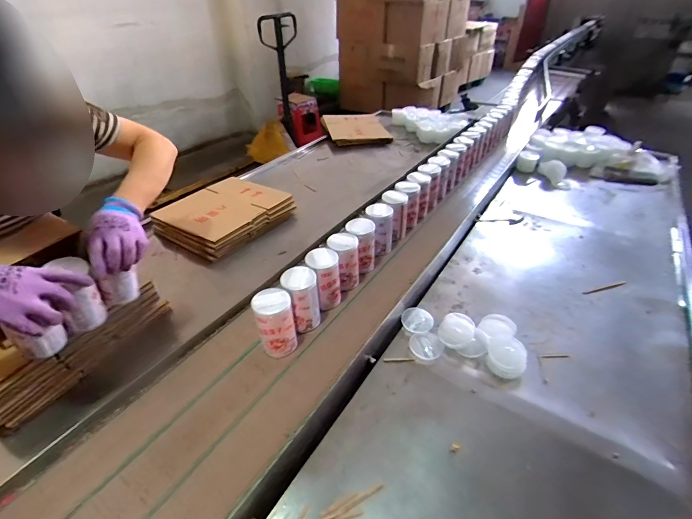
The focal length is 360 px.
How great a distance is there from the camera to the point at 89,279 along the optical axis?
1.855 ft

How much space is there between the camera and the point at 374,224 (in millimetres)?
807

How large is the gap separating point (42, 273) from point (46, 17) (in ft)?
7.90

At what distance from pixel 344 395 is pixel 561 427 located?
337 millimetres

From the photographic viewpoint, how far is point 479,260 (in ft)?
2.92

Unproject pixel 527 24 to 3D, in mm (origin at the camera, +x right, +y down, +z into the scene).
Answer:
(1143, -1479, 2287)

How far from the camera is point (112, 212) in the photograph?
61.2 centimetres

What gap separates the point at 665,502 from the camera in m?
0.47

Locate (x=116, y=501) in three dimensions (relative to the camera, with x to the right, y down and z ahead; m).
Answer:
(-0.301, 0.317, 0.476)

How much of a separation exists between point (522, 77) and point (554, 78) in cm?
13.3

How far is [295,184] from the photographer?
1.28 metres

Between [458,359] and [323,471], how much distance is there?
314 millimetres

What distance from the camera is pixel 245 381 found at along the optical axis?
23.88 inches

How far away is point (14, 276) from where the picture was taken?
49.1cm

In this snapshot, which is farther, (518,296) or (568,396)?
(518,296)

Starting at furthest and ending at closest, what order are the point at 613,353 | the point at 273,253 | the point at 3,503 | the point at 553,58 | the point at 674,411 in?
the point at 553,58, the point at 273,253, the point at 613,353, the point at 674,411, the point at 3,503

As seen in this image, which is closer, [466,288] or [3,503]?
[3,503]

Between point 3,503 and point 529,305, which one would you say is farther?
point 529,305

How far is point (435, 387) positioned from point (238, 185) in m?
0.85

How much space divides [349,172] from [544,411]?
3.367ft

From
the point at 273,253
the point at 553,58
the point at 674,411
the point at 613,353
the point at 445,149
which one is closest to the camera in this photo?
the point at 674,411

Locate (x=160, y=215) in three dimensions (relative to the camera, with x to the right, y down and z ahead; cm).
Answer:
(-51.1, -12.1, 100.2)

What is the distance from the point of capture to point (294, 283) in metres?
0.65
